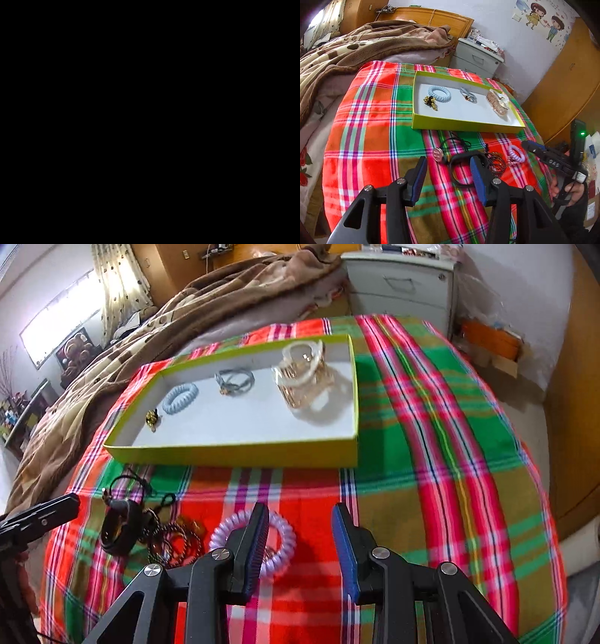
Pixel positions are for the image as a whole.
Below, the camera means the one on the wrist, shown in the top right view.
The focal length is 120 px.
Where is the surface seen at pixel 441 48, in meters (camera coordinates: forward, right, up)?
(0.584, -0.043, 0.496)

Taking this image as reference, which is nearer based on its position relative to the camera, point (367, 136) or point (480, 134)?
point (367, 136)

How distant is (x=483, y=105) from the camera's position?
0.296 metres

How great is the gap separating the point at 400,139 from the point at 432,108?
3.63 inches

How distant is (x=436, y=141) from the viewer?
0.609 ft

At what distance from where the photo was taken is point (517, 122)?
0.282 metres

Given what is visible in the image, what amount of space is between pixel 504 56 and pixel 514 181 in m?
1.369

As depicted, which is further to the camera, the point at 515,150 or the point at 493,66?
the point at 493,66

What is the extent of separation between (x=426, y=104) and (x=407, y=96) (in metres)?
0.047

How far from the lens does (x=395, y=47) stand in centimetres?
39.0

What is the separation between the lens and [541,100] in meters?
0.948

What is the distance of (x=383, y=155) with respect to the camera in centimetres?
13.8

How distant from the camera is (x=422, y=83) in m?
0.266

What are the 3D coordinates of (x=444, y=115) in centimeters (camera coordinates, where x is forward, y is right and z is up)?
(22.3, -0.8, 2.6)

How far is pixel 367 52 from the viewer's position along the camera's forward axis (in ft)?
0.958

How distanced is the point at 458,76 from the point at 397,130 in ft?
0.916

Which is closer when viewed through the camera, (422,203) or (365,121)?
(422,203)

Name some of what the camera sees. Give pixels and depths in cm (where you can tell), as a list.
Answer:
- blue coil hair tie [439, 93]
- gold charm tie [431, 102]
- grey cord bracelet [467, 94]
- clear clip [497, 103]
- black band [461, 170]
- plaid cloth [374, 122]: 16.3 cm
